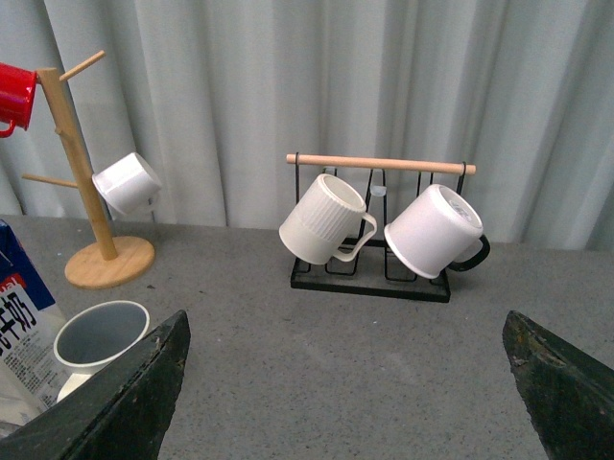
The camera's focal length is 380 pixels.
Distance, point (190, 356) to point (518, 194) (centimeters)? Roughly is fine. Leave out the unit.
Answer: 56
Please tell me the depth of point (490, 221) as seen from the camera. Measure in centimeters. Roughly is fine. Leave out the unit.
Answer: 67
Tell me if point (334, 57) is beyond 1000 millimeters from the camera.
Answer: Nope
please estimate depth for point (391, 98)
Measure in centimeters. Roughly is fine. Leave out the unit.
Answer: 58
